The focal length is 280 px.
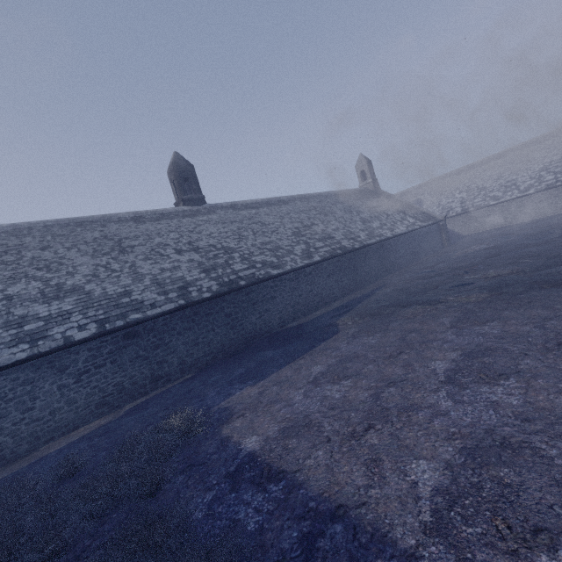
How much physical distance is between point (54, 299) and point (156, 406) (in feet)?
19.3

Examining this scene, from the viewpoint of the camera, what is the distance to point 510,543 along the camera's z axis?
288cm

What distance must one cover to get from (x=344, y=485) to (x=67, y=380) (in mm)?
9772

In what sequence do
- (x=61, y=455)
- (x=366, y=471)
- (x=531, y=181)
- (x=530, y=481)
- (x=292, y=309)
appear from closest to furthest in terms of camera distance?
(x=530, y=481) → (x=366, y=471) → (x=61, y=455) → (x=292, y=309) → (x=531, y=181)

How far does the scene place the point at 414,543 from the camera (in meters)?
3.13

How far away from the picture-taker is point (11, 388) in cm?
868

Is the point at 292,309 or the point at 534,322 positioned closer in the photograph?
the point at 534,322

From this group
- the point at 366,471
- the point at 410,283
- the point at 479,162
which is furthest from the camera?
the point at 479,162

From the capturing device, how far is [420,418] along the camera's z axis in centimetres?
510

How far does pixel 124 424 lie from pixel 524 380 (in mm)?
10418

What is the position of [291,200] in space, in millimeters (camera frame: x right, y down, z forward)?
(996, -7291, 25500)

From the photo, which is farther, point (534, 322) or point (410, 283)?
point (410, 283)

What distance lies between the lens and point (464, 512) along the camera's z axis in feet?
10.9

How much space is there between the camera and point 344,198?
28672 millimetres

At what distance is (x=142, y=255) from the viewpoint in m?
14.3

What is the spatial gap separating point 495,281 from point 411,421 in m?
10.2

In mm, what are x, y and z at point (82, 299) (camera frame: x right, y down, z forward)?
(-7840, 747, 11125)

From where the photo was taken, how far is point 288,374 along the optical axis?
8.84 meters

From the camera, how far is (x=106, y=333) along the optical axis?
10.2 metres

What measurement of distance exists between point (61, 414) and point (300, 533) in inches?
374

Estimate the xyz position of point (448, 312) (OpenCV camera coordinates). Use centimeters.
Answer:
(602, 112, 1012)

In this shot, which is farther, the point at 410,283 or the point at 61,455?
the point at 410,283

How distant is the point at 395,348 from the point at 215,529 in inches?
250
